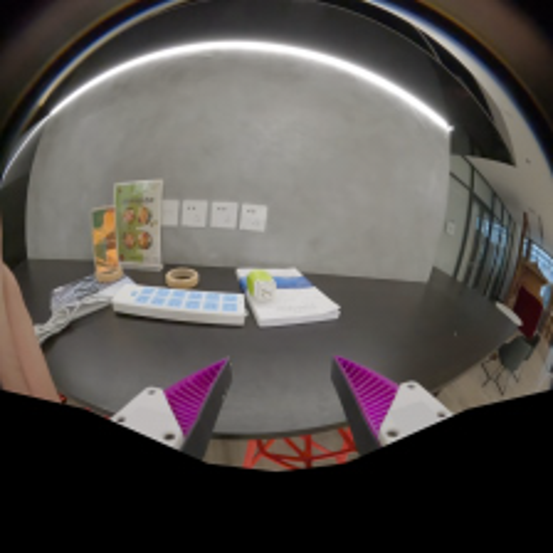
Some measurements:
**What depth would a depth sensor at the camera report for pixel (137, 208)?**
0.580 metres

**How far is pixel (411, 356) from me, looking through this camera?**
0.402 metres

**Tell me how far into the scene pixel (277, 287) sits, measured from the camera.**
0.622 metres

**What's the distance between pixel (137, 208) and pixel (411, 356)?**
0.894 metres

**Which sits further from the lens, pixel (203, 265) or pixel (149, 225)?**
Pixel (203, 265)

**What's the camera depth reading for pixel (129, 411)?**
0.067 metres

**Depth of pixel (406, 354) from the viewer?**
0.412 metres

